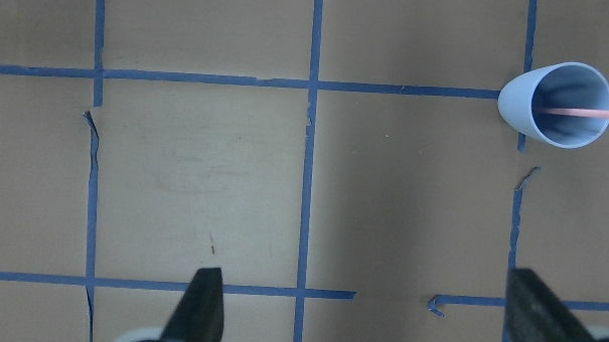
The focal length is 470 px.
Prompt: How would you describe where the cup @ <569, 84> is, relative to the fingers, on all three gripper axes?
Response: 9.3 inches right, 2.0 inches up and 12.5 inches forward to reach the cup @ <569, 84>.

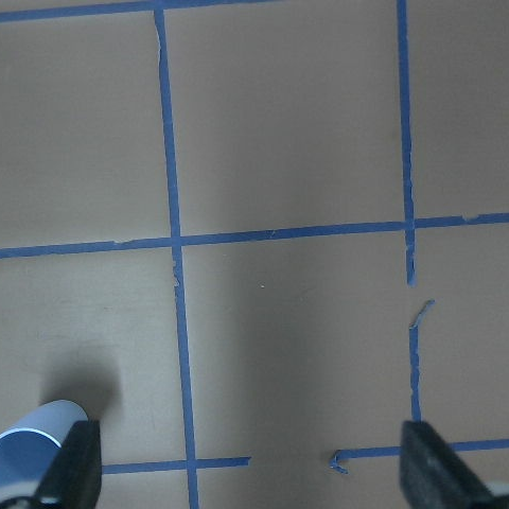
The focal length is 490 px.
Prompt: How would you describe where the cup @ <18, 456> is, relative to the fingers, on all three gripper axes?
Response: 7.7 inches left, 6.6 inches down and 11.6 inches forward to reach the cup @ <18, 456>.

